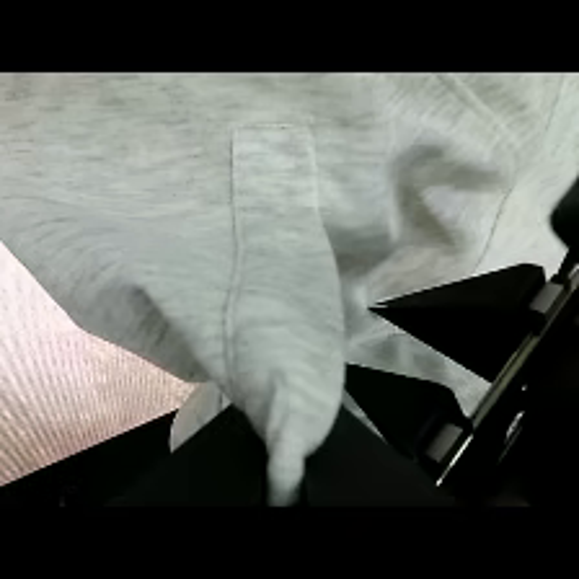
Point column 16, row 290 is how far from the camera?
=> 259 millimeters
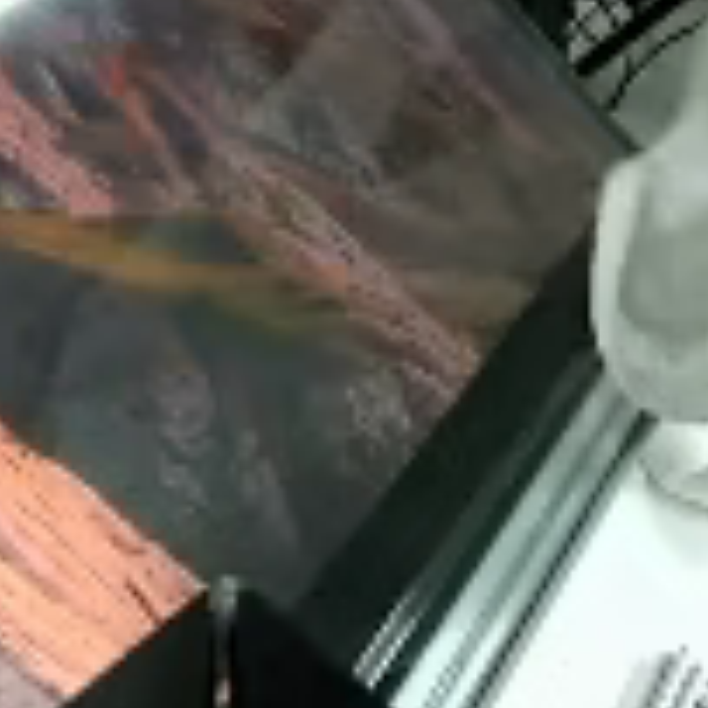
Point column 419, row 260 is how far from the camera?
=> 938 millimeters
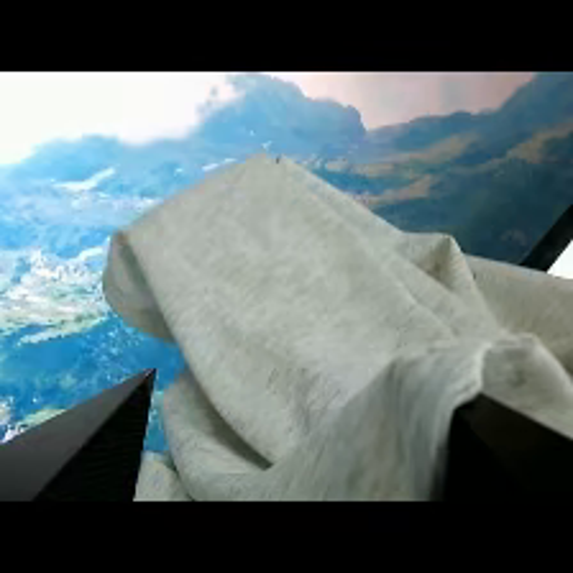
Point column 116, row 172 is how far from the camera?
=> 494 millimeters
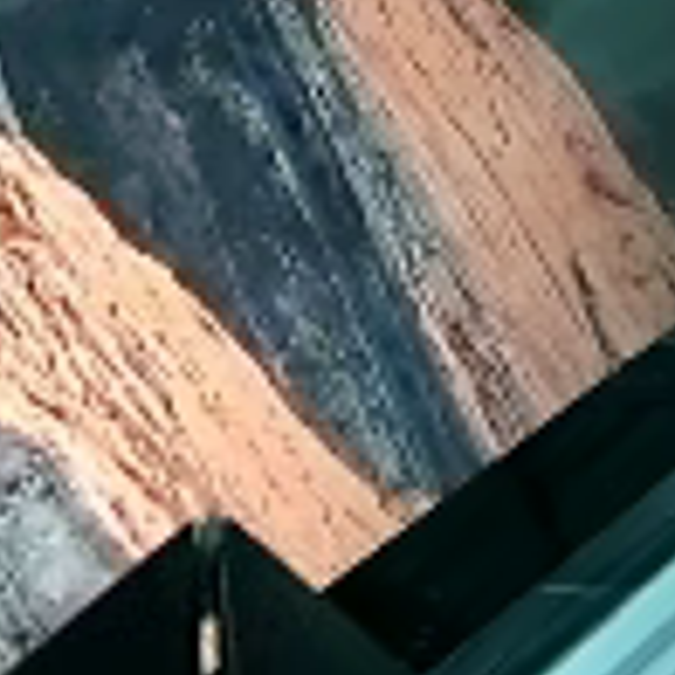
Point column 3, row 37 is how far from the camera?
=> 450 millimeters
